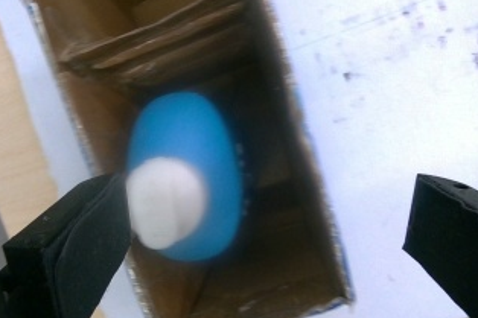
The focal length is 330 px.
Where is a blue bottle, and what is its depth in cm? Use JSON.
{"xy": [183, 169], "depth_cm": 12.8}
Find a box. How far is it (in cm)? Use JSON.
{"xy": [145, 38], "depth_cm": 16.9}
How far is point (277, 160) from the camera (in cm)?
31.2
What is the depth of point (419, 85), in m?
0.301
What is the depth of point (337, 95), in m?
0.306
